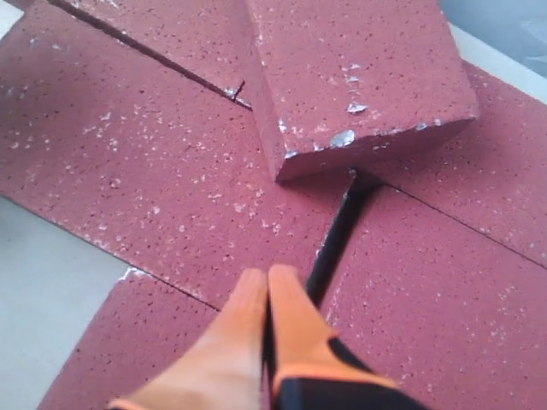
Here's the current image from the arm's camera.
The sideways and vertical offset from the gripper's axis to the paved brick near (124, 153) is 8.6 cm left and 0.2 cm up.
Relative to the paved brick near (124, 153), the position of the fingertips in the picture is lower.
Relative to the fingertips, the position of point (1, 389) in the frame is lower.
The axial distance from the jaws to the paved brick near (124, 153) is 14.4 cm.
